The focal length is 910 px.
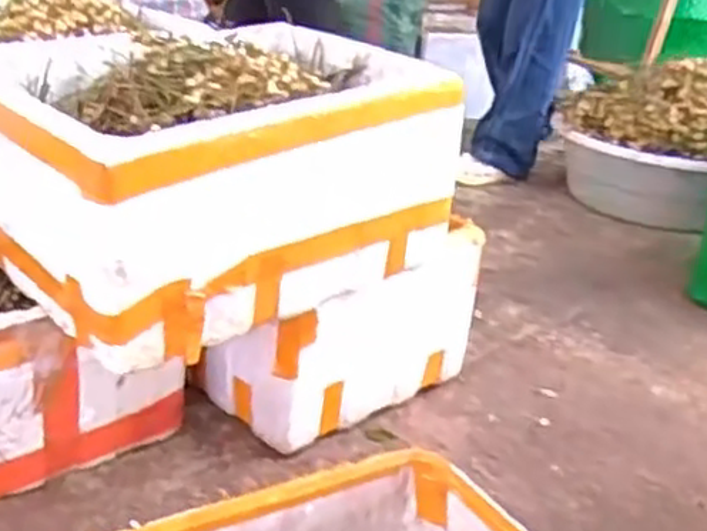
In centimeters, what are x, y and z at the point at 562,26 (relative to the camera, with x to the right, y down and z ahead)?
(52.3, -60.8, 240.7)

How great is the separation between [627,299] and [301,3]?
94.6cm

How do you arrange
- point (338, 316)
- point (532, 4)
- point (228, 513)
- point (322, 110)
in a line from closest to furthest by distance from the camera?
point (228, 513) → point (322, 110) → point (338, 316) → point (532, 4)

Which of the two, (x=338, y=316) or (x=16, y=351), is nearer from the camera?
(x=16, y=351)

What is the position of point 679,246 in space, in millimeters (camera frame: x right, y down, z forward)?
(782, -47, 2338)

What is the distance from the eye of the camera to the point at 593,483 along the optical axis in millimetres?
1491

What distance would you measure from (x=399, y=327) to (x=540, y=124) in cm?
129.1

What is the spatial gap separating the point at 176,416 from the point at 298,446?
0.650 ft

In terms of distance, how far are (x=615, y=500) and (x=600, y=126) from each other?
3.705 feet

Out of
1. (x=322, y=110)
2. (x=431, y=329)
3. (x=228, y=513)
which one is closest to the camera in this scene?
(x=228, y=513)

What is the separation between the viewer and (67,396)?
49.07 inches

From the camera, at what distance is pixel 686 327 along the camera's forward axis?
1.972 m

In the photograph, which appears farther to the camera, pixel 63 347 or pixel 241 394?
pixel 241 394

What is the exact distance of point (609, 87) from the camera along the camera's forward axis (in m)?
2.372

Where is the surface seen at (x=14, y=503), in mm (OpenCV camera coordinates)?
(-471, 331, 1229)

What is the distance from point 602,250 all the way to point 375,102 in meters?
1.214

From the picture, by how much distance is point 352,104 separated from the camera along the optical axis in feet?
3.877

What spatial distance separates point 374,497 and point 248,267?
0.319 metres

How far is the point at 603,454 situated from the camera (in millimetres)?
1557

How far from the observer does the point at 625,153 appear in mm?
2304

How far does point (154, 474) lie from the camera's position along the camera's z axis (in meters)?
1.348

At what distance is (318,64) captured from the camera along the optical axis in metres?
1.430

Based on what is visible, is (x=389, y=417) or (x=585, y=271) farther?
(x=585, y=271)
